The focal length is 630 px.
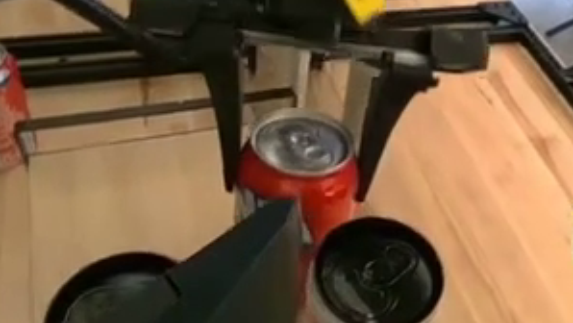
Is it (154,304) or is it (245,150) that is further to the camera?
(245,150)

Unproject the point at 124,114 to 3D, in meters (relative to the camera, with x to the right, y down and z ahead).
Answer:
(-0.124, -0.038, 0.515)

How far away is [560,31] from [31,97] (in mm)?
2303

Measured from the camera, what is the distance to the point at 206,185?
485 mm

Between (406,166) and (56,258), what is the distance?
398mm

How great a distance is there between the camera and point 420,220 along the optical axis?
0.657 metres

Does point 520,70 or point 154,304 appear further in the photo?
point 520,70

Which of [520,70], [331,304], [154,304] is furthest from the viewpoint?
[520,70]

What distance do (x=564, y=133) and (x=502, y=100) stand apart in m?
0.091

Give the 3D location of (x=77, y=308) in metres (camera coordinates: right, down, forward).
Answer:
(-0.073, 0.052, 0.243)

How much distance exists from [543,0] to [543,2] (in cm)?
1.9

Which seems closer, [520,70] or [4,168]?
[4,168]

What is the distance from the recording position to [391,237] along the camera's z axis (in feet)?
0.881

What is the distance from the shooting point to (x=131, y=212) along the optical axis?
18.35 inches

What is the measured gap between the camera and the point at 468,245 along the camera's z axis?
25.09 inches

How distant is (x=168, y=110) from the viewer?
518 millimetres

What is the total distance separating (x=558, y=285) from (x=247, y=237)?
60.3cm

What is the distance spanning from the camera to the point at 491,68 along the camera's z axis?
84.6 cm

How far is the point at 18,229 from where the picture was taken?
0.630 meters

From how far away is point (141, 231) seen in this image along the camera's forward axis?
45.5 cm

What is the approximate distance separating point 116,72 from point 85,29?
8.7 centimetres

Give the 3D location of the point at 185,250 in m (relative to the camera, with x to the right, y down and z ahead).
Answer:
(-0.065, 0.060, 0.446)

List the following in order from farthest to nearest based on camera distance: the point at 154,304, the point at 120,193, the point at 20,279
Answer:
1. the point at 20,279
2. the point at 120,193
3. the point at 154,304
